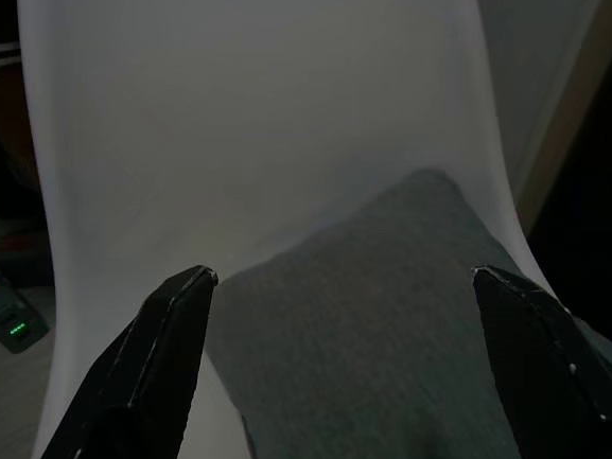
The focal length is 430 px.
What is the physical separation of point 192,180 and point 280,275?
11.6 centimetres

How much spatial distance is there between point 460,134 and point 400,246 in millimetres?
131

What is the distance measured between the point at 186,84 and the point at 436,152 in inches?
8.78

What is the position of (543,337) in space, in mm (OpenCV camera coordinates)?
(43, 20, 78)

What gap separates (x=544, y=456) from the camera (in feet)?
0.253

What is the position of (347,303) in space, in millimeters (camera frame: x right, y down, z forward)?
(28, 51, 300)

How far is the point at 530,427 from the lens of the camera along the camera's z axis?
0.269 feet

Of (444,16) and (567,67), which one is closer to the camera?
(444,16)

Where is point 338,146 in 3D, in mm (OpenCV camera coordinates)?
(30, -75, 395)

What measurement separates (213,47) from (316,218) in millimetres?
173

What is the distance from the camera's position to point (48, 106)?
0.325 metres

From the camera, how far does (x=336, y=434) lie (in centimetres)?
25.3

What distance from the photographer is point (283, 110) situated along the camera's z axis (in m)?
0.377

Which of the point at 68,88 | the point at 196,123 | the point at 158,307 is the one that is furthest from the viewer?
the point at 196,123

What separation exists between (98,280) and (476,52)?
373 mm

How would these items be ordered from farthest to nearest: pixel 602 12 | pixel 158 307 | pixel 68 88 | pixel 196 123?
pixel 602 12 → pixel 196 123 → pixel 68 88 → pixel 158 307

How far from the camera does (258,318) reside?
0.340 metres

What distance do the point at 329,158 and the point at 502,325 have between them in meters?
0.316

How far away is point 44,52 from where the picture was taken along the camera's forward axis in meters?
0.312

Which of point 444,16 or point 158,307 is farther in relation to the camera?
point 444,16

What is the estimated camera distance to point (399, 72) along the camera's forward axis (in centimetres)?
36.7

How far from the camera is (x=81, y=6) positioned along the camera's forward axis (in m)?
0.313

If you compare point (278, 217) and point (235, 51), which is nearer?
point (235, 51)
